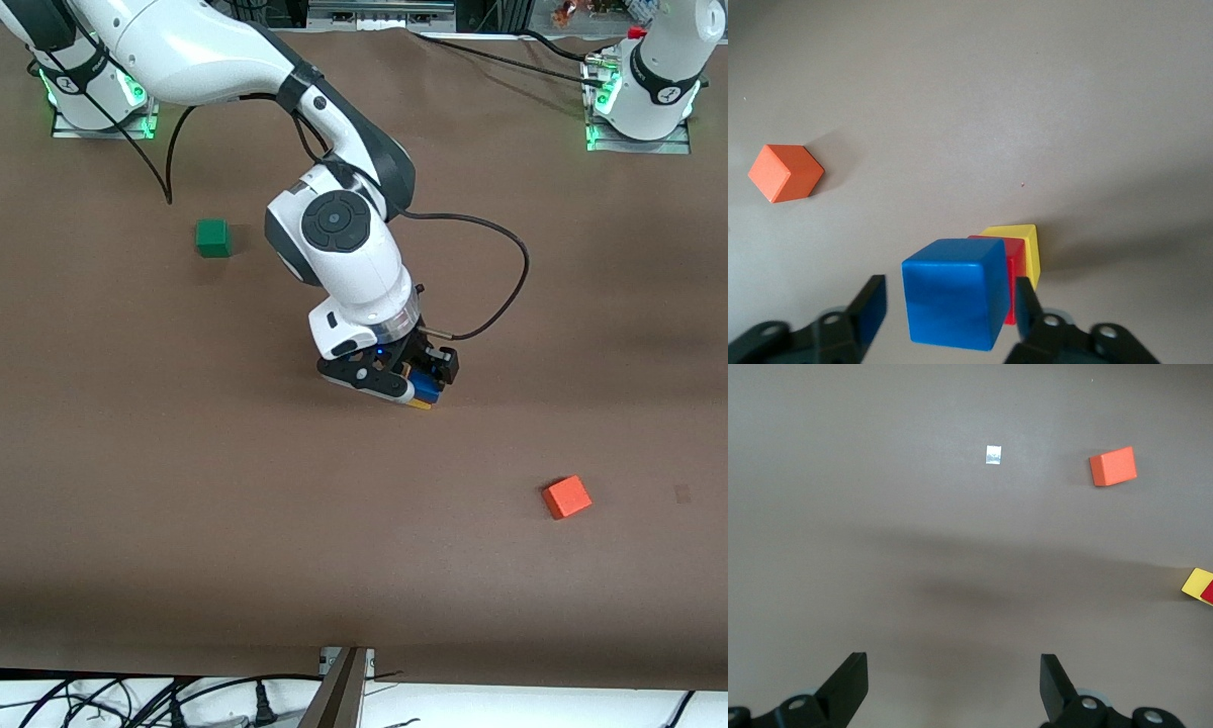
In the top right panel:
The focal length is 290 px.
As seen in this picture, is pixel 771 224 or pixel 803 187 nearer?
pixel 803 187

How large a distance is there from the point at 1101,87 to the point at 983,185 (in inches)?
5.60

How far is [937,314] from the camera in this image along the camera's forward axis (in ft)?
0.519

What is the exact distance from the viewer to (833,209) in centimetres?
37.1

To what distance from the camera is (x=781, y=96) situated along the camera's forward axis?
0.380 m

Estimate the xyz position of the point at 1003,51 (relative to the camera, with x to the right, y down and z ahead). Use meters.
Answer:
(0.030, -0.127, 0.282)

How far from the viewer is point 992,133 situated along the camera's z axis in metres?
0.294

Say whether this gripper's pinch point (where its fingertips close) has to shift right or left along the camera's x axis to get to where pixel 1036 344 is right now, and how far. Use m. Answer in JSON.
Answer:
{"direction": "right", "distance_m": 0.032}

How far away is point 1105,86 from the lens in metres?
0.257

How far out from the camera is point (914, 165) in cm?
32.6

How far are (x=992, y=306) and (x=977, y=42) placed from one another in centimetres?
24.6

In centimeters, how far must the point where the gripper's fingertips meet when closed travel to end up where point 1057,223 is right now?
15.2

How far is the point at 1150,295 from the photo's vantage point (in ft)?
0.858

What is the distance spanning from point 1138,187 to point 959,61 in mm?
208

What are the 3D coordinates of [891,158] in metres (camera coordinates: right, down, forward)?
(-0.093, -0.028, 0.335)

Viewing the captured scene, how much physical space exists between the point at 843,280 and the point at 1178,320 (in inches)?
14.53

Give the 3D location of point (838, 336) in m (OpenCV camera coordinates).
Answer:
(-0.047, 0.054, 0.103)

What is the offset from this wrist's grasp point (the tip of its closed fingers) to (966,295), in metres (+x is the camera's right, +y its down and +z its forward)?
(0.008, -0.002, -0.012)

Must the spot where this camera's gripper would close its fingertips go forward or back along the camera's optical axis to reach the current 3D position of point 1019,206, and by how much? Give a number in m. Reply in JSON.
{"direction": "forward", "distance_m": 0.129}

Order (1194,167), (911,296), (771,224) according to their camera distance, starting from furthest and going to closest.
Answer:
(771,224), (1194,167), (911,296)

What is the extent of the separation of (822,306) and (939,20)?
386mm

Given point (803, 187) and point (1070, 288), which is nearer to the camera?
point (1070, 288)

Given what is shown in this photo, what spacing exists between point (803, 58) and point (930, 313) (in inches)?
14.06

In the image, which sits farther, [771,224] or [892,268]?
[771,224]

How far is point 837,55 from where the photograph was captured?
1.134 feet

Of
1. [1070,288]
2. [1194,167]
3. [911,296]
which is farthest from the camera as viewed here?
[1070,288]

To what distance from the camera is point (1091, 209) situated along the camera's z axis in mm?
271
